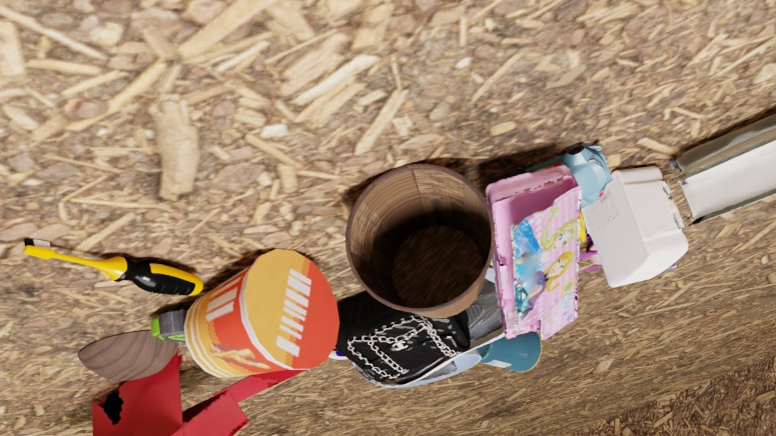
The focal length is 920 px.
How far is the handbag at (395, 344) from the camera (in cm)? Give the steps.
Edge pixels: (340, 323), (471, 347)
Real span ≈ 16.3 cm
Span in the image = √((471 − 340)² + (347 − 323)²) = 133 px
Depth = focal length × real span / span in the image = 920 × 16.3 / 133 = 112.8 cm
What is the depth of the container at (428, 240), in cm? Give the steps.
Edge pixels: (425, 163), (425, 316)
Real span ≈ 14.8 cm
Span in the image = 316 − 163 = 153 px
Depth = focal length × real span / span in the image = 920 × 14.8 / 153 = 89.0 cm
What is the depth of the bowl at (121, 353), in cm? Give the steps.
Edge pixels: (80, 361), (178, 344)
Real span ≈ 11.9 cm
Span in the image = √((178 − 80)² + (361 − 344)²) = 99 px
Depth = focal length × real span / span in the image = 920 × 11.9 / 99 = 110.6 cm
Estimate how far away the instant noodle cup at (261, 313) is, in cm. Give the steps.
Edge pixels: (184, 322), (340, 322)
Real span ≈ 16.3 cm
Span in the image = 340 − 184 = 156 px
Depth = focal length × real span / span in the image = 920 × 16.3 / 156 = 96.1 cm
